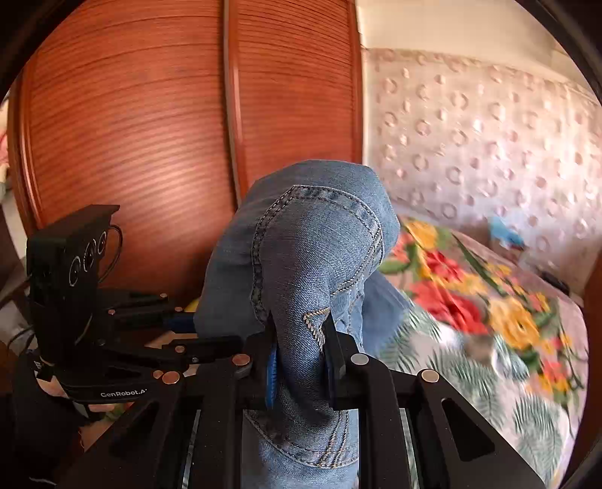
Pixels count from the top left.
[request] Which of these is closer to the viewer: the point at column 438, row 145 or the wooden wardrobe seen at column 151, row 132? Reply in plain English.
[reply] Depth-wise, of the point at column 438, row 145 and the wooden wardrobe seen at column 151, row 132, the nearer is the wooden wardrobe seen at column 151, row 132.
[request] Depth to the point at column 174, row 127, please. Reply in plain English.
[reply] In this image, the depth of the point at column 174, row 127 is roughly 51.6 cm.
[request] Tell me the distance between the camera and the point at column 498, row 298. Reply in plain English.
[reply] The point at column 498, row 298 has a depth from the camera of 76.4 cm.
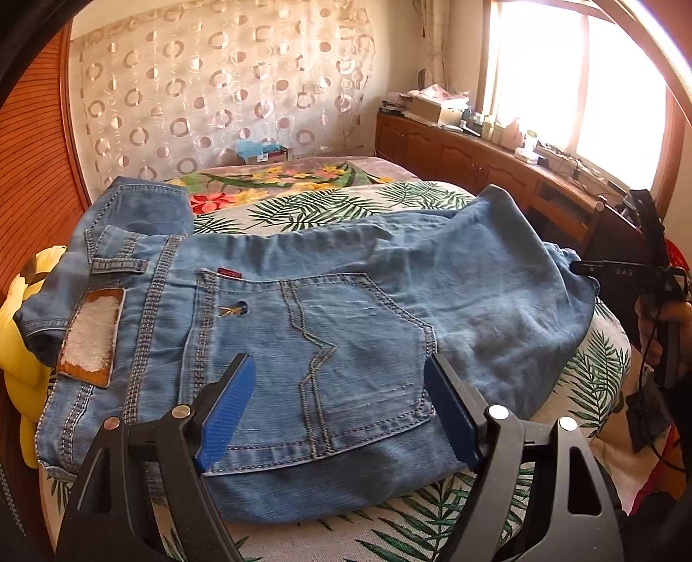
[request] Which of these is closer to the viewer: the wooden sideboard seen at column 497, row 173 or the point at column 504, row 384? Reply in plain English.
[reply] Depth-wise, of the wooden sideboard seen at column 497, row 173 and the point at column 504, row 384, the nearer is the point at column 504, row 384.
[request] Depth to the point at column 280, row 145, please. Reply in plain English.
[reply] In this image, the depth of the point at column 280, row 145 is roughly 176.6 cm.
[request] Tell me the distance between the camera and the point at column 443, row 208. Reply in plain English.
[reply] The point at column 443, row 208 has a depth from the camera of 39.1 cm.
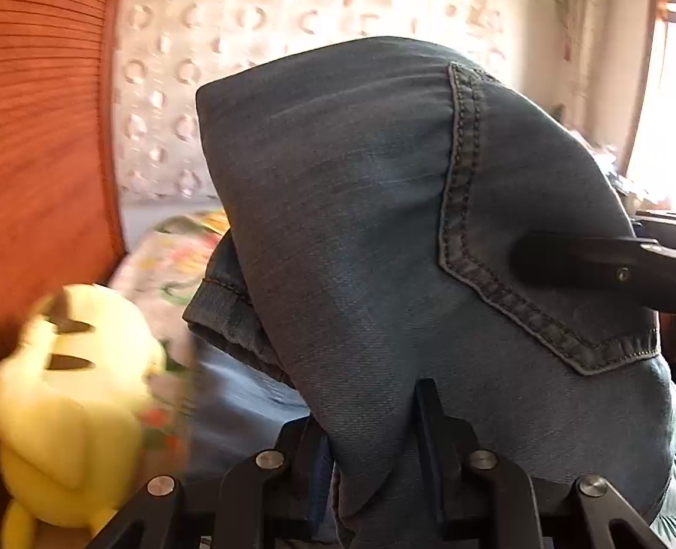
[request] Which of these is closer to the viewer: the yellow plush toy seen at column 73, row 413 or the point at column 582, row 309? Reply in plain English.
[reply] Depth-wise, of the yellow plush toy seen at column 73, row 413 and the point at column 582, row 309, the nearer is the point at column 582, row 309.
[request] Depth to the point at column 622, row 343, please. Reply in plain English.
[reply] In this image, the depth of the point at column 622, row 343 is roughly 10.3 cm.
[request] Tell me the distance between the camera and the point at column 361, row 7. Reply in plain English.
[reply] The point at column 361, row 7 has a depth from the camera of 159.5 cm.
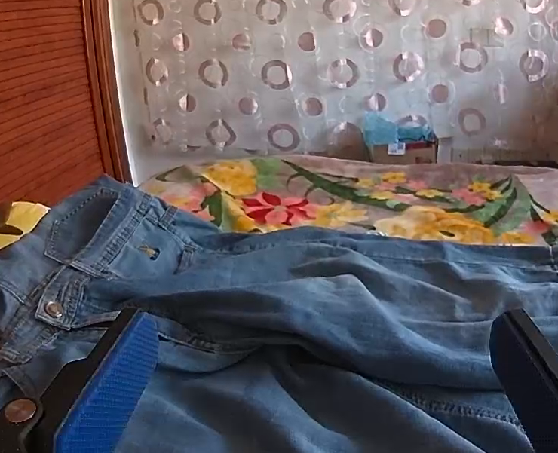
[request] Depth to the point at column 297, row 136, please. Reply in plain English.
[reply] In this image, the depth of the point at column 297, row 136 is roughly 225.6 cm.
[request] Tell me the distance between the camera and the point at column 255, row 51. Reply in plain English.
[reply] The point at column 255, row 51 has a depth from the camera of 214.1 cm.
